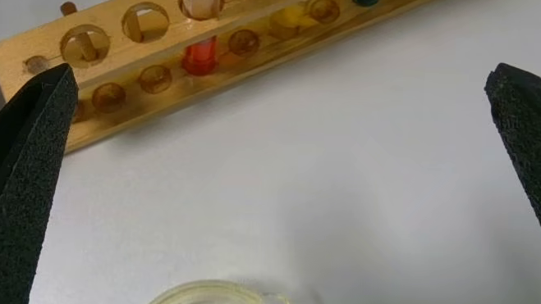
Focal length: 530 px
[request] For the log: distance between the surface at (413, 178) and the surface at (276, 78) in m? Reply in plain English.
[reply] A string stretched from the surface at (413, 178) to the surface at (276, 78) would measure 0.104 meters.
[request] Roughly how far is the surface at (257, 298) from the surface at (409, 218) in the actual scene in m? Reply in plain English.
[reply] The 3D distance between the surface at (257, 298) and the surface at (409, 218) comes to 0.102 meters.
[request] Give me the direct distance from the surface at (341, 299) to the surface at (147, 209). I need it in m. Reply in plain English.
[reply] In the real scene, the surface at (341, 299) and the surface at (147, 209) are separated by 0.121 meters, point to point.
